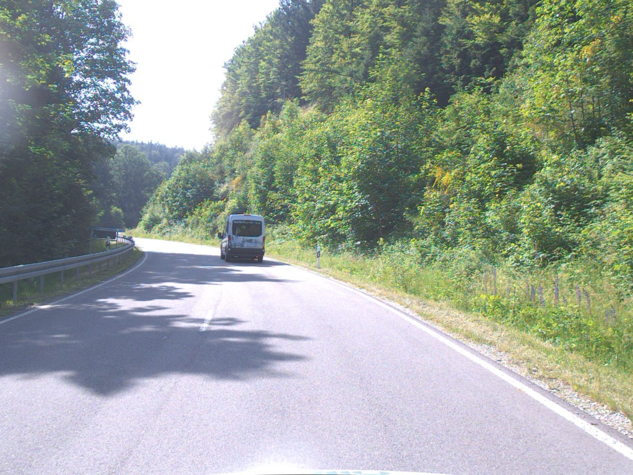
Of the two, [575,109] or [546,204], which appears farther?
[575,109]

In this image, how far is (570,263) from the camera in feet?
46.7

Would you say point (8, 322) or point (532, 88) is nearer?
point (8, 322)

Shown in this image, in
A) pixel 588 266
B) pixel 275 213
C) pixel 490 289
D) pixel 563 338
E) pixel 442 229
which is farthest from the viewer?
pixel 275 213

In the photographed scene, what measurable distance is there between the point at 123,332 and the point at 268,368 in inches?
144

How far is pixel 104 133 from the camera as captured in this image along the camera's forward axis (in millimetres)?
46217

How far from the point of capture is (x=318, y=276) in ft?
77.3

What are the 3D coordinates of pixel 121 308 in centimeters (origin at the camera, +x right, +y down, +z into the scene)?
(-408, 141, 1328)

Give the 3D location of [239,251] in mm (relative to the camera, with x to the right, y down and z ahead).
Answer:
(-3935, 693, 32484)

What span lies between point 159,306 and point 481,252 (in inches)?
423

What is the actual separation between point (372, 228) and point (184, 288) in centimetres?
1765

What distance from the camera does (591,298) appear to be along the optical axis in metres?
10.2

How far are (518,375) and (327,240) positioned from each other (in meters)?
35.4

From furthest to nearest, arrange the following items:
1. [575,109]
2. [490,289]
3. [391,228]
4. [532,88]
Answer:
1. [391,228]
2. [575,109]
3. [532,88]
4. [490,289]

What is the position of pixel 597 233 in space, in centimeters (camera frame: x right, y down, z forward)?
(706, -9, 1618)

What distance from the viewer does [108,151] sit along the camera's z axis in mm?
46143

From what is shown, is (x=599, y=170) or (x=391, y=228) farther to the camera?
(x=391, y=228)

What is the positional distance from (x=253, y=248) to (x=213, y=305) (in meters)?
19.0

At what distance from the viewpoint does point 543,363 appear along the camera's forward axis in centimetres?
773

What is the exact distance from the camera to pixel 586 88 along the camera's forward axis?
20.8 metres

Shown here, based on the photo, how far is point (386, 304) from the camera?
14.4 meters

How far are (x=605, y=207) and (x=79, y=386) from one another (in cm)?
1453

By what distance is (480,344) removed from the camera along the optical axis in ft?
30.8
